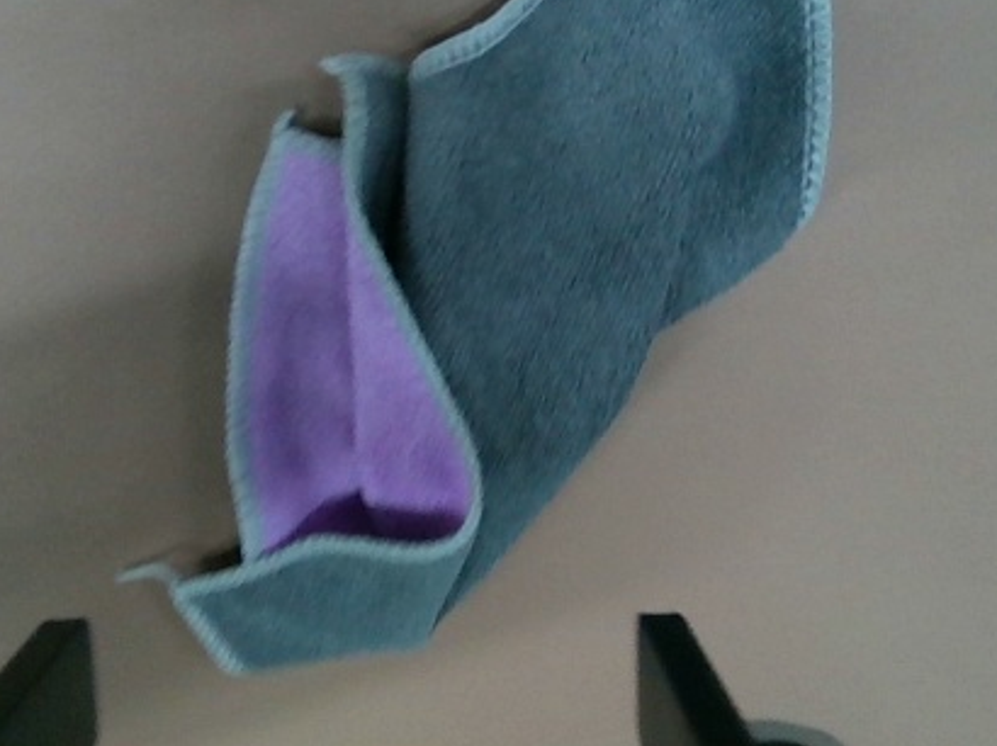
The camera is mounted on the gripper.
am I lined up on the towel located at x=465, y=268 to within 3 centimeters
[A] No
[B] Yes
A
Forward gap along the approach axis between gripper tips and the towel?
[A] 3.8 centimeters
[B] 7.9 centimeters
B
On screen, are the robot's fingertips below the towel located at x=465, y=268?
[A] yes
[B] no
A
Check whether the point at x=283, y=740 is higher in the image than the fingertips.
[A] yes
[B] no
B
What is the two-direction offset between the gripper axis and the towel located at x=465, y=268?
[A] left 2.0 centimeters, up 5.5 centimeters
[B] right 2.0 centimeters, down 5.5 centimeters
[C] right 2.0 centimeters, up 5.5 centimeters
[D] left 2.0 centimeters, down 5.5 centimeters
C
